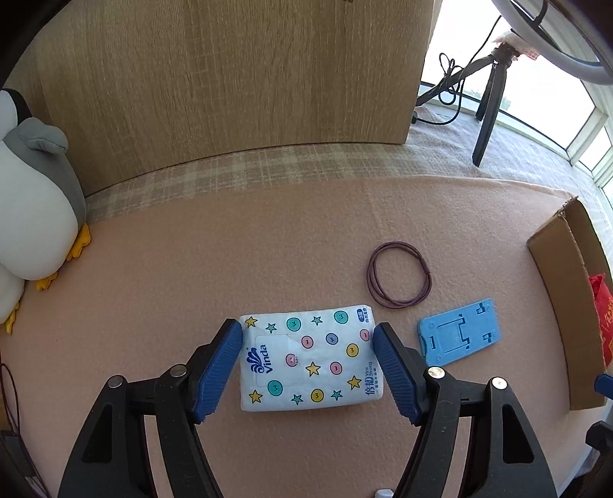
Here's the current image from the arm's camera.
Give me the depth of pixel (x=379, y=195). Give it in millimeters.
191 millimeters

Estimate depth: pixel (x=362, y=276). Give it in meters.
0.160 meters

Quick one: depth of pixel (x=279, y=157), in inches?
8.1 inches

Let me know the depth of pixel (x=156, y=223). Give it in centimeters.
16.9 centimeters

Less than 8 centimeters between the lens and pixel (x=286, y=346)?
Nope

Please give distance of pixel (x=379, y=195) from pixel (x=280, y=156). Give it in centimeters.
9.9 centimeters

